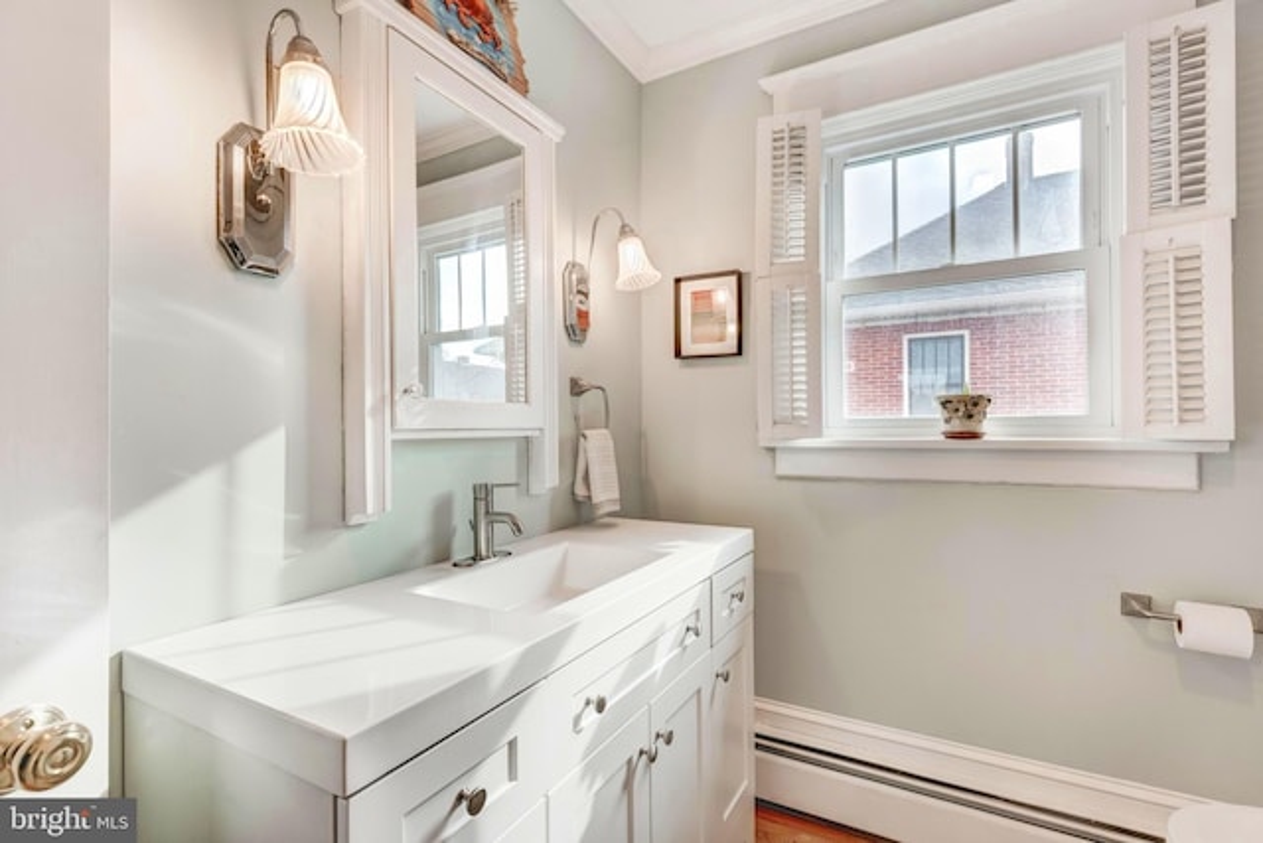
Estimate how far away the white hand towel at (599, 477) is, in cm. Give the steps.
Endpoints: (592, 428), (598, 516)
Actual size ~ 26.7 cm
Apparent size = sqrt((598 - 592)**2 + (516 - 428)**2) = 88 px
Focal length ~ 600 px
Distance from the camera = focal length * actual size / apparent size = 600 * 26.7 / 88 = 182.0 cm
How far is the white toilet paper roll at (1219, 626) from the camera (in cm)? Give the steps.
Endpoints: (1175, 624), (1254, 634)
Actual size ~ 17.9 cm
Apparent size = sqrt((1254 - 1175)**2 + (634 - 624)**2) = 80 px
Distance from the camera = focal length * actual size / apparent size = 600 * 17.9 / 80 = 134.2 cm
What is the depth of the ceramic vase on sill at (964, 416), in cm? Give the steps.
Endpoints: (937, 401), (992, 401)
Actual size ~ 15.1 cm
Apparent size = 992 - 937 = 55 px
Distance from the camera = focal length * actual size / apparent size = 600 * 15.1 / 55 = 164.7 cm
